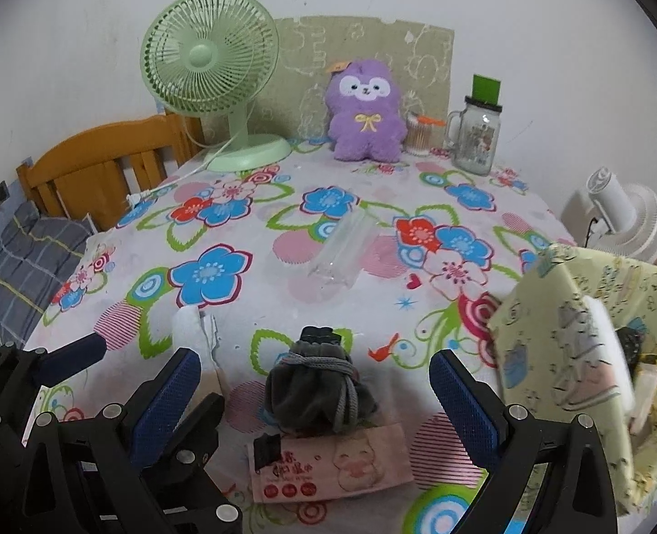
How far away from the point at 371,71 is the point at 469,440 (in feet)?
1.837

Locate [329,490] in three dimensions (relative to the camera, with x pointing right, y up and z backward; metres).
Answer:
(0.003, -0.121, -0.117)

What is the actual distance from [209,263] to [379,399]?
20.7cm

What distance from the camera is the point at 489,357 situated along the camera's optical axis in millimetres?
186

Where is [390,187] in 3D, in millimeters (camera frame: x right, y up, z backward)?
(91, 116, -390)

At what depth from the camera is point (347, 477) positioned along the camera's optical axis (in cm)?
12.3

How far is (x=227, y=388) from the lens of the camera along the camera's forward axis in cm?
17.2

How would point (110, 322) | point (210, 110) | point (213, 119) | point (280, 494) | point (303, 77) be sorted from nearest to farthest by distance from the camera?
point (280, 494), point (110, 322), point (210, 110), point (303, 77), point (213, 119)

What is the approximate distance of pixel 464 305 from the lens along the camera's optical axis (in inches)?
8.90

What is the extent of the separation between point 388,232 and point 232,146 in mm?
346

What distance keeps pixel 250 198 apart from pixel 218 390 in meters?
0.275

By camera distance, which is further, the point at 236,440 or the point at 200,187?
the point at 200,187

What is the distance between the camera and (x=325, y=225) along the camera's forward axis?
317mm

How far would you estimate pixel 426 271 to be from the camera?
10.21 inches

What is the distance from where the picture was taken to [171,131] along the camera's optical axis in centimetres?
52.4

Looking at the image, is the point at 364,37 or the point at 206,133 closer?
the point at 364,37

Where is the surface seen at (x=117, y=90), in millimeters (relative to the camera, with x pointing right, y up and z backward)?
(-541, 470, -464)

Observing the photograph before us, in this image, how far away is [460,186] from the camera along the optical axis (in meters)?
0.404

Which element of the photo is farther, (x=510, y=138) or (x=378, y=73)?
(x=510, y=138)

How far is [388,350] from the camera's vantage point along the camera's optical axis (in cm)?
19.6

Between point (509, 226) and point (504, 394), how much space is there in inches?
10.02

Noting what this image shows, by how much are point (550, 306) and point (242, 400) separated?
0.656 ft

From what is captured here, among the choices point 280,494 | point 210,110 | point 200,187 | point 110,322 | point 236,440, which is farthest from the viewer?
point 200,187
